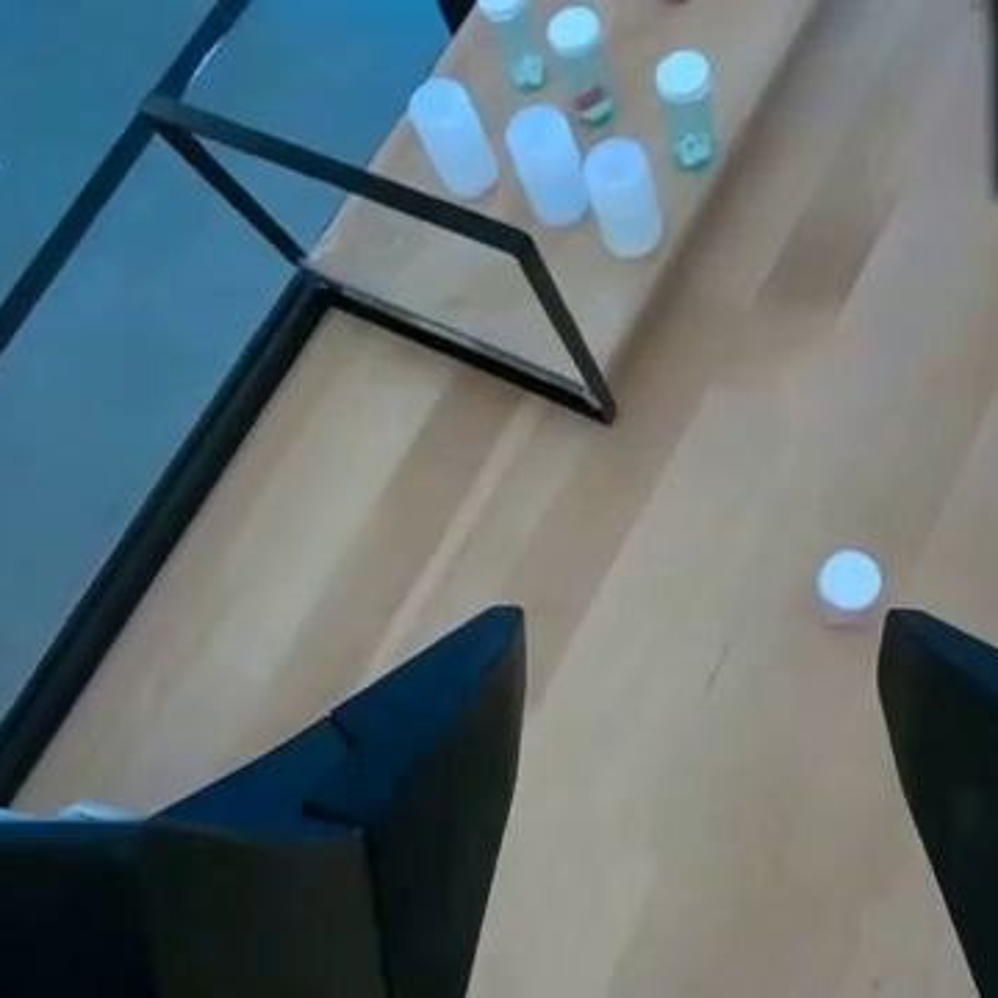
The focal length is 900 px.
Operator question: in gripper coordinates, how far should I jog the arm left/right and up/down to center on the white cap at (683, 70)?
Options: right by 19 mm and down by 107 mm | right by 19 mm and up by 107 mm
right by 19 mm and up by 107 mm
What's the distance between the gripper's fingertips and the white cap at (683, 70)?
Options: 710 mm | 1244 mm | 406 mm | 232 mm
406 mm
